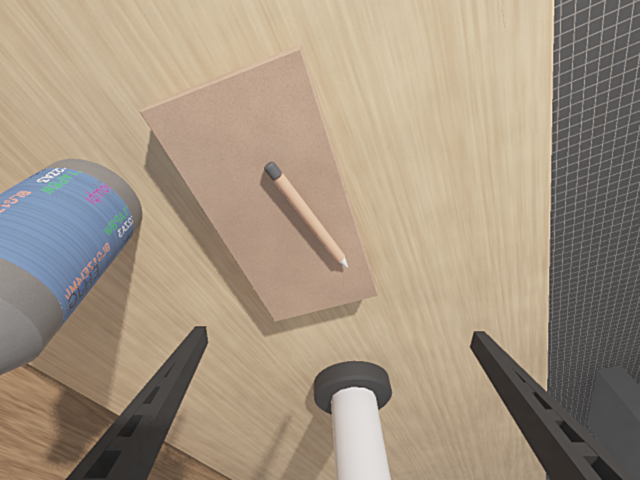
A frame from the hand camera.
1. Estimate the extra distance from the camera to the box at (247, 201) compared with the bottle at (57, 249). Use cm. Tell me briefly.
4.5cm behind.
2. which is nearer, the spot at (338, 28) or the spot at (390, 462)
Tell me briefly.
The spot at (338, 28), I think.
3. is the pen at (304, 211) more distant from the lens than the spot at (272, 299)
No
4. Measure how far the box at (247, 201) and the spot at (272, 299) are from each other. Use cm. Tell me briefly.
Approximately 9.0cm.
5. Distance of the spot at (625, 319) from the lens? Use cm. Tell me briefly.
That's 153.8cm.
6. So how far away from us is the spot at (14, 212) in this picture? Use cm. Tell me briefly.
About 15.0cm.
